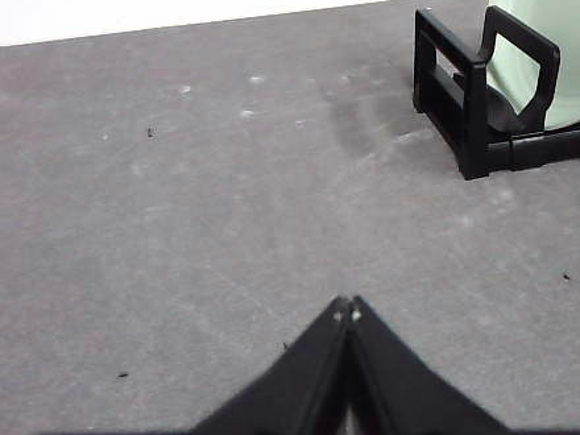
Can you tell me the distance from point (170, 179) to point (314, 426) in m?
0.339

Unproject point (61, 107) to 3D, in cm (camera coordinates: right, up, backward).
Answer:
(-19.3, 9.4, -52.8)

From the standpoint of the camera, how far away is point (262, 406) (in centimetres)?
8.6

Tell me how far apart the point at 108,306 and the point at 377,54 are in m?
0.372

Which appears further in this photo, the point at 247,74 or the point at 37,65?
the point at 37,65

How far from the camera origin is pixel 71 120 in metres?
0.505

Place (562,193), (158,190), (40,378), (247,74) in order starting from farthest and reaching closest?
(247,74) → (158,190) → (562,193) → (40,378)

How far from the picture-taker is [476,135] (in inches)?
14.47

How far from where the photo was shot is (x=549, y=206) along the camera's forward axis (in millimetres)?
344

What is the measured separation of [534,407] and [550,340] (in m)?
0.038

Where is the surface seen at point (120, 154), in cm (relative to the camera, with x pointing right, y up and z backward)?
(-12.2, 4.6, -44.7)

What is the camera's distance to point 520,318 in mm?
276

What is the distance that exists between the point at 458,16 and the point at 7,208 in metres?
0.493

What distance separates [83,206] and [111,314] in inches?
4.30

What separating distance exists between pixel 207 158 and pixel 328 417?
34.5 centimetres

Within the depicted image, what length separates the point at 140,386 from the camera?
10.69 inches

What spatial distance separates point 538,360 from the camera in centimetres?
25.5

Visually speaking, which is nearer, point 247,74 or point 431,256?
point 431,256

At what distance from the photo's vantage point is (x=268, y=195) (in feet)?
1.264

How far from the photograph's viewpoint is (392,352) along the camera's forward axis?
0.332ft

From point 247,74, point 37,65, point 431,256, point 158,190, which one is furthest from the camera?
point 37,65

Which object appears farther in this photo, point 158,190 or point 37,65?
point 37,65

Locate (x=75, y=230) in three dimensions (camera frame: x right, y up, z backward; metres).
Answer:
(-0.127, -0.007, -0.374)
